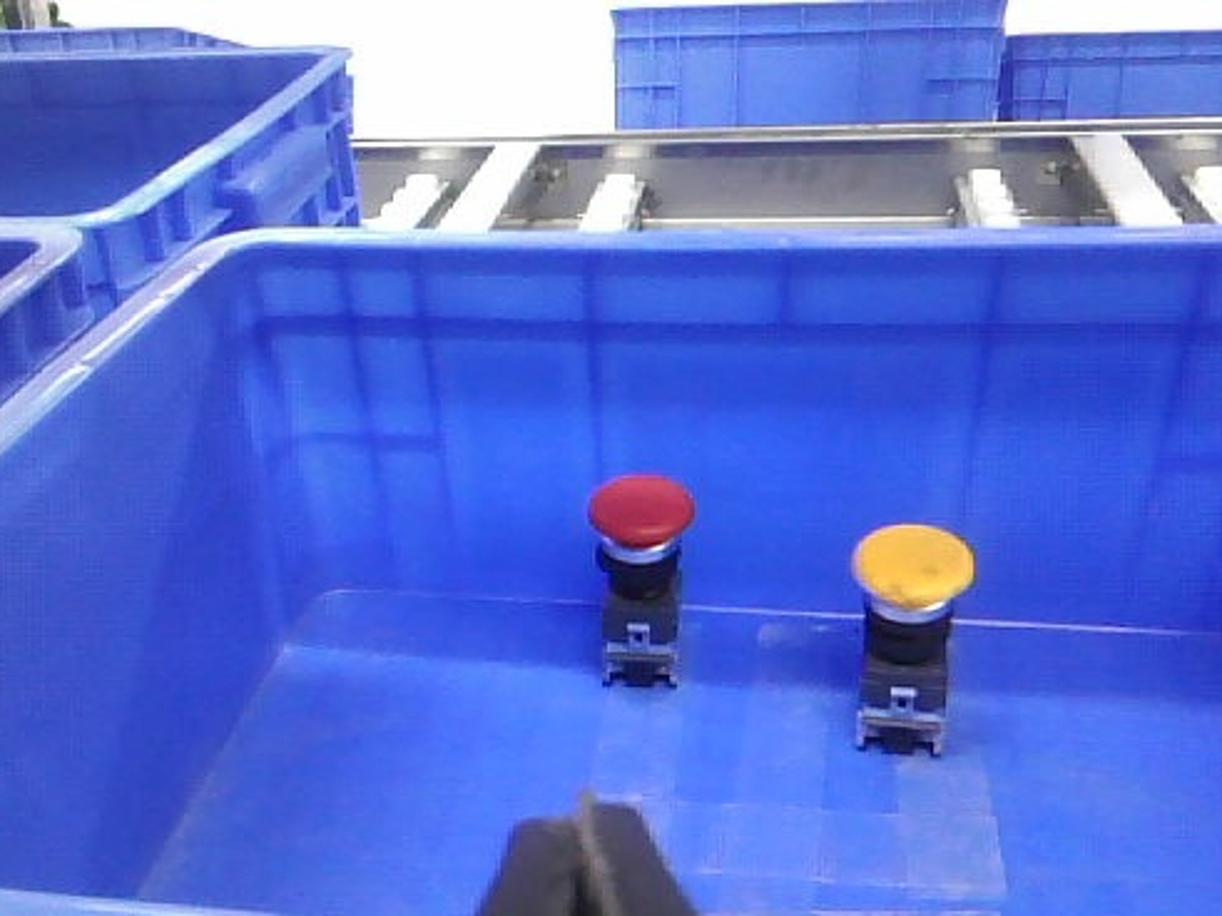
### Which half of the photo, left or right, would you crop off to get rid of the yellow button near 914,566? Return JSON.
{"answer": "right"}

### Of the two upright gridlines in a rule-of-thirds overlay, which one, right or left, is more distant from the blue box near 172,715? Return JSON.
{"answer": "right"}

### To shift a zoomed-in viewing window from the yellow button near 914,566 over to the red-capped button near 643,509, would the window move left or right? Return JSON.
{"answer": "left"}

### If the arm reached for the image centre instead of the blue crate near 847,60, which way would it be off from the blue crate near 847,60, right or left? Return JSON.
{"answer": "left"}

